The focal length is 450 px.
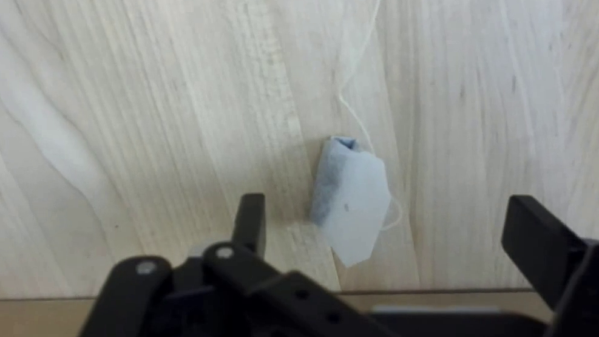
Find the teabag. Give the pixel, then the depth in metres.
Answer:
[352, 200], 0.178 metres

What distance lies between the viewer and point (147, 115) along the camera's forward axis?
0.186m

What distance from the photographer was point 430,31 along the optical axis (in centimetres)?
19.2

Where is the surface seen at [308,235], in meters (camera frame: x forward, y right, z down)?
(0.218, 0.004, 0.033)

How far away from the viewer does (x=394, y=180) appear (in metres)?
0.215

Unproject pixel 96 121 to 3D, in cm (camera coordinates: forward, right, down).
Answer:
(18.4, -8.3, -1.9)

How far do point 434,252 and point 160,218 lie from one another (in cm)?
13.8

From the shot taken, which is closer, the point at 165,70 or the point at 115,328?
the point at 115,328

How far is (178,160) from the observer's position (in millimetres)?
195

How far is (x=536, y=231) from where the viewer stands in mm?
138

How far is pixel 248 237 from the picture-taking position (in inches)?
4.96

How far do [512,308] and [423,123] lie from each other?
0.112 metres

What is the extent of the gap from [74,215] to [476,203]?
0.626 ft

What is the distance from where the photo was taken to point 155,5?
0.567 feet

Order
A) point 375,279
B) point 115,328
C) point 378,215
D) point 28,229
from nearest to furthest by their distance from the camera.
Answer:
1. point 115,328
2. point 378,215
3. point 28,229
4. point 375,279

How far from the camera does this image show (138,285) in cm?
10.0

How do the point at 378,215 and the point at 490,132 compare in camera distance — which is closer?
the point at 378,215

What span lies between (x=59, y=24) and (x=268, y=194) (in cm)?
10.8
